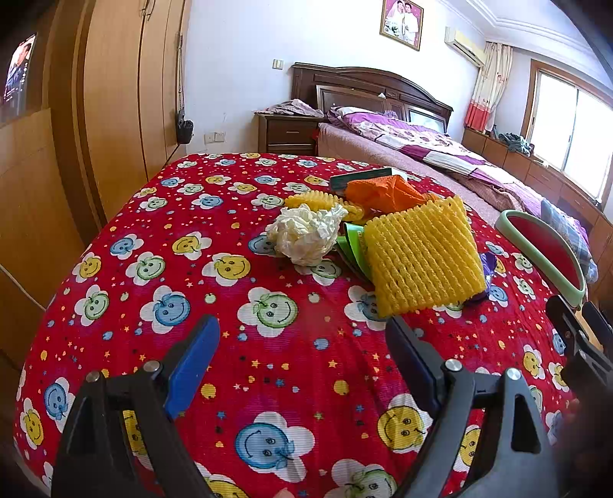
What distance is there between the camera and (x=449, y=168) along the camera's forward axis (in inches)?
35.79

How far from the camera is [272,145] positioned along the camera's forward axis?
5.272 feet

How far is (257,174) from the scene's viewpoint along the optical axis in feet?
1.123

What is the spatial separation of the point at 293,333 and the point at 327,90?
209.9cm

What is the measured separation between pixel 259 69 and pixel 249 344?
2.055 meters

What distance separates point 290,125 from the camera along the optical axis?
5.087ft

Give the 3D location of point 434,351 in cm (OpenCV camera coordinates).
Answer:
(5.1, 3.9, 7.7)

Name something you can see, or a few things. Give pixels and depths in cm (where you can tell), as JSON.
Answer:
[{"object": "green wrapper", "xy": [354, 245], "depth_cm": 17.7}, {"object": "crumpled white paper ball", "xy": [306, 233], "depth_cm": 16.1}, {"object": "yellow foam net", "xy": [421, 256]}, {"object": "red smiley tablecloth", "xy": [267, 363], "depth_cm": 12.1}]

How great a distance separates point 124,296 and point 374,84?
8.102 feet

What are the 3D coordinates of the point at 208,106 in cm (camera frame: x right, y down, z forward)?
(-76.3, -117.5, 150.5)

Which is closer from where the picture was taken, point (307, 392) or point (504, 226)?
point (307, 392)

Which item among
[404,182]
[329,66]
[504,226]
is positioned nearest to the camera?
[404,182]

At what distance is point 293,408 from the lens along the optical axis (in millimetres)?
101

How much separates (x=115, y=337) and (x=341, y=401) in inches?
5.77

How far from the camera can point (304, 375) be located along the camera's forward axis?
117 millimetres

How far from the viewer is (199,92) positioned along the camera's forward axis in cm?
140.2

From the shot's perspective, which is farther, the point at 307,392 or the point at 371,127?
the point at 371,127

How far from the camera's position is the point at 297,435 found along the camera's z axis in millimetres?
90
